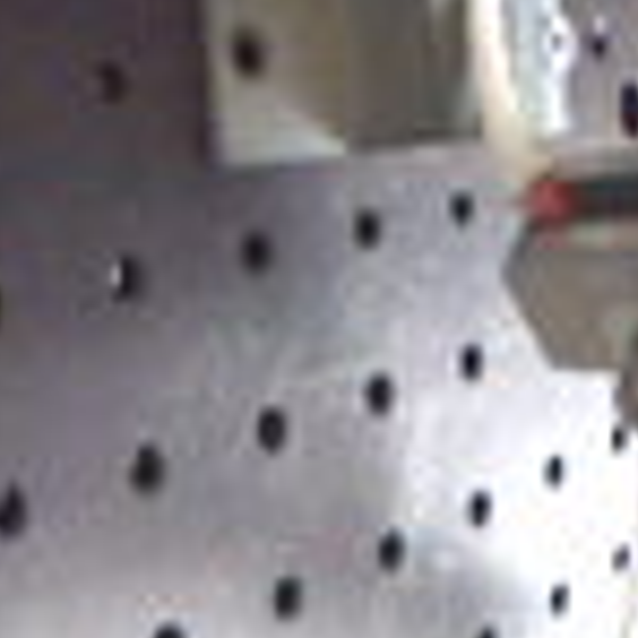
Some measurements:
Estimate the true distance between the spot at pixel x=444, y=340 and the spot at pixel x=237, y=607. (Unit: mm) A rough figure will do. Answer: 59
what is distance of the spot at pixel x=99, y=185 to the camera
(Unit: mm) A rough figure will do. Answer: 141
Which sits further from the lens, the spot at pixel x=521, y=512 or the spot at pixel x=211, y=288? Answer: spot at pixel x=521, y=512
